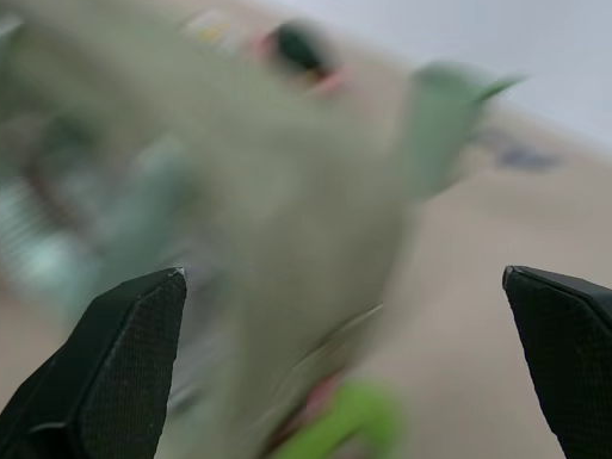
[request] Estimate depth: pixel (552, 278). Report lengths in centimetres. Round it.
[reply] Around 9 centimetres.
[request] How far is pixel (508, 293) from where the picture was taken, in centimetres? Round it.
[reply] Looks like 10 centimetres.
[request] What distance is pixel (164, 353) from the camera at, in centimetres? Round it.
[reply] About 9 centimetres from the camera.
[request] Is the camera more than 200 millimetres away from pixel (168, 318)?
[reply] No
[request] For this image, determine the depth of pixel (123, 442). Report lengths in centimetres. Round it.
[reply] Maybe 7 centimetres.
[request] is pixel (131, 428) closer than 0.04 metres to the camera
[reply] No
